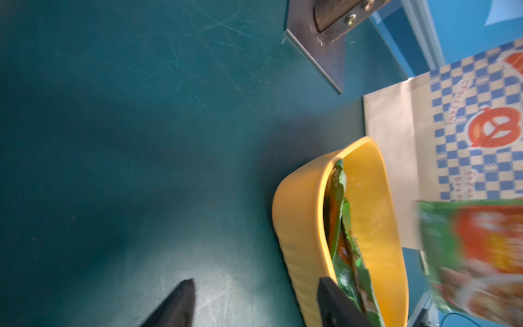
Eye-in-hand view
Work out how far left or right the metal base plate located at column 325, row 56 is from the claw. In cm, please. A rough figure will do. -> 10 centimeters right
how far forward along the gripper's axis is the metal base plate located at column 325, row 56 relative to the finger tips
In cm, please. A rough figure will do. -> 24 centimeters
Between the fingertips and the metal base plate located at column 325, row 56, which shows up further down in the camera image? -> the fingertips
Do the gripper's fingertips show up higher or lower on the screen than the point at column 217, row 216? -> lower
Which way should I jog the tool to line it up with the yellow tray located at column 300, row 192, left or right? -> right
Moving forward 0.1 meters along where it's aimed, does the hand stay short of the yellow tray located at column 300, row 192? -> no
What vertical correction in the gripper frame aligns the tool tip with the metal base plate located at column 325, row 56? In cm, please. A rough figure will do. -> 11 centimeters up
